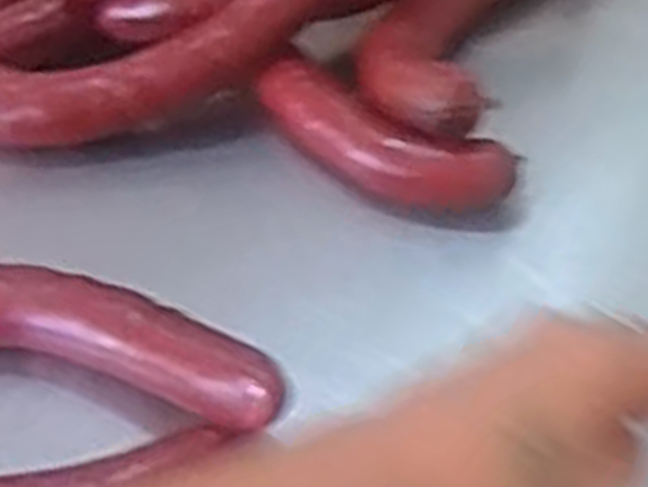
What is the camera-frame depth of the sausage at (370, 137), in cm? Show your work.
Edge pixels: (255, 83), (505, 201)
Physical size across the view ≈ 15.9 cm
Size in the image = √((505 - 255)² + (201 - 83)²) = 276 px
Focal length ≈ 1260 px
Depth = focal length × physical size / size in the image = 1260 × 15.9 / 276 = 72.6 cm
